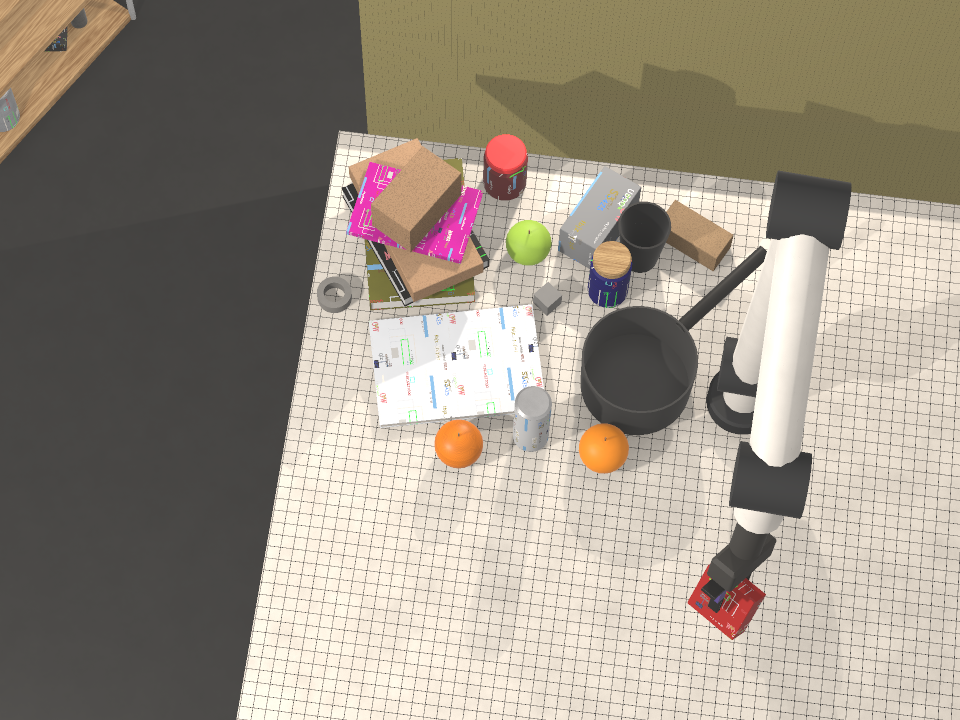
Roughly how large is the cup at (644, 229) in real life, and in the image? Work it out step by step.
True size ≈ 10.7 cm
Opposite edges: (644, 202), (644, 271)
Size in the image = 271 - 202 = 69 px
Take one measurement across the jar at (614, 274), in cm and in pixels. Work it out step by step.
True size ≈ 5.8 cm
Opposite edges: (590, 272), (629, 276)
Size in the image = sqrt((629 - 590)^2 + (276 - 272)^2) = 39 px
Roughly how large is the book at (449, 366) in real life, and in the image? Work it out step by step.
True size ≈ 24.8 cm
Opposite edges: (374, 374), (539, 357)
Size in the image = sqrt((539 - 374)^2 + (374 - 357)^2) = 166 px
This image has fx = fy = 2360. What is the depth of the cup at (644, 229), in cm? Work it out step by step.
Depth = focal length * true size / size in the image = 2360 * 10.7 / 69 = 366.0 cm
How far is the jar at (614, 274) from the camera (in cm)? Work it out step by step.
Depth = focal length * true size / size in the image = 2360 * 5.8 / 39 = 351.0 cm
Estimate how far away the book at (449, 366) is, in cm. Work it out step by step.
Depth = focal length * true size / size in the image = 2360 * 24.8 / 166 = 352.6 cm
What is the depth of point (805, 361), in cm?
275.2
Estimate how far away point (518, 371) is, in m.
3.520
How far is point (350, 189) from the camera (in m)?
3.591
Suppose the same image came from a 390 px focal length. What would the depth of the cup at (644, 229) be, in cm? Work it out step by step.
Depth = focal length * true size / size in the image = 390 * 10.7 / 69 = 60.5 cm
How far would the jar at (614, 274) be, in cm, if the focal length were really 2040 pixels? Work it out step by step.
Depth = focal length * true size / size in the image = 2040 * 5.8 / 39 = 303.4 cm
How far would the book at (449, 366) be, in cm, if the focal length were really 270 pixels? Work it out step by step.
Depth = focal length * true size / size in the image = 270 * 24.8 / 166 = 40.3 cm
